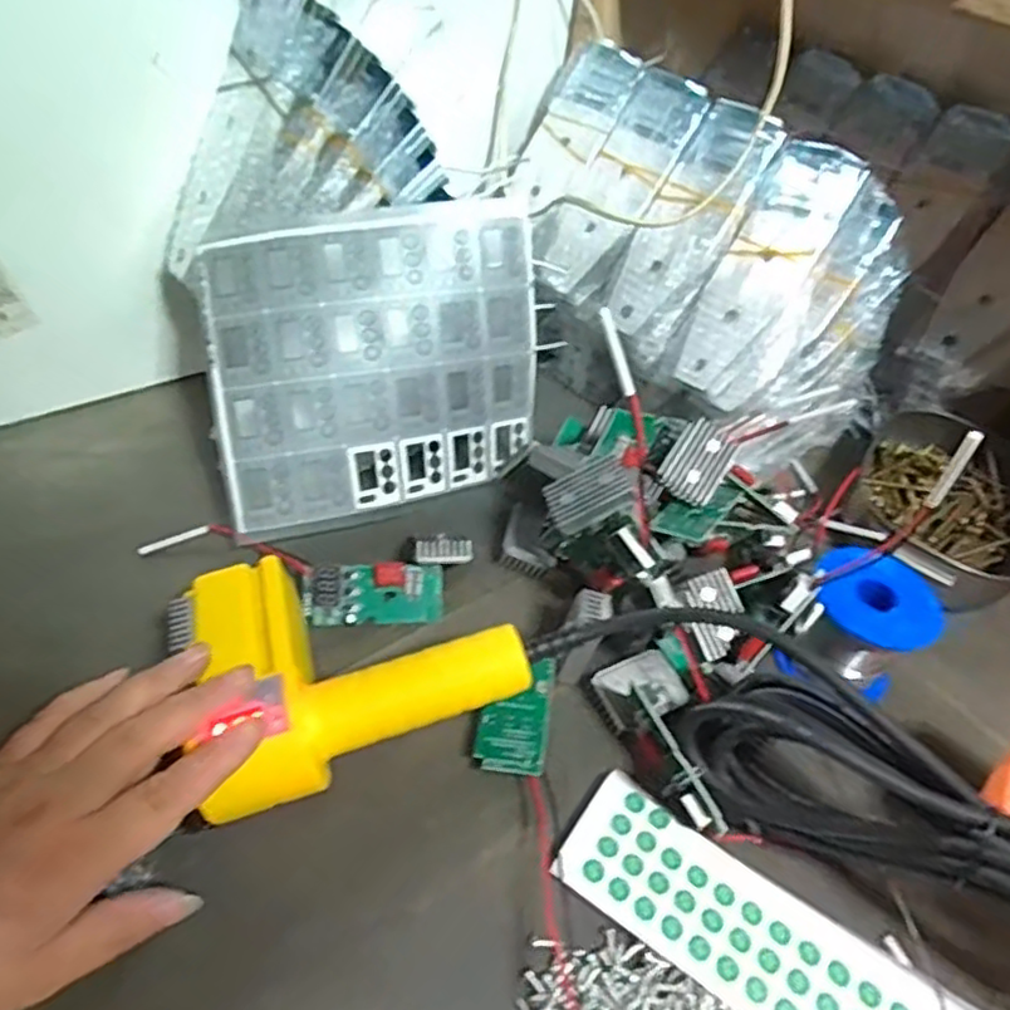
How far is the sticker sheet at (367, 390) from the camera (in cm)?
45.9
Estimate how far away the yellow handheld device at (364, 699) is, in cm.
36.6
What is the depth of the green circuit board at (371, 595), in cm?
43.2
